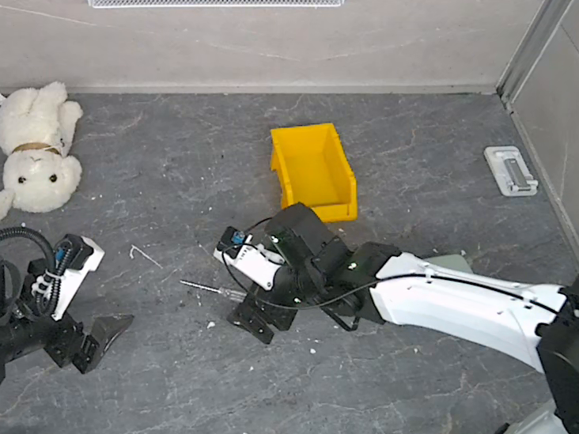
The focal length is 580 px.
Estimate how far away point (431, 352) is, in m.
0.882
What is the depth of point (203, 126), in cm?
117.4
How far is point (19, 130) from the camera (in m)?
1.048
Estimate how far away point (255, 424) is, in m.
0.818
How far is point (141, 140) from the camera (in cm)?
115.6
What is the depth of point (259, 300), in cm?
76.1
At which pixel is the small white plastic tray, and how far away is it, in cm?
(506, 164), 109.9 cm
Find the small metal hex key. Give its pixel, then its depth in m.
(146, 255), 0.988 m
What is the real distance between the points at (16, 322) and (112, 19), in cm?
66.3
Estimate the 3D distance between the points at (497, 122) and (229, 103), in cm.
55.7
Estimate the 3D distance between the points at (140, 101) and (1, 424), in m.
0.650
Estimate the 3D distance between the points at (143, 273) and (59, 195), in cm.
20.4
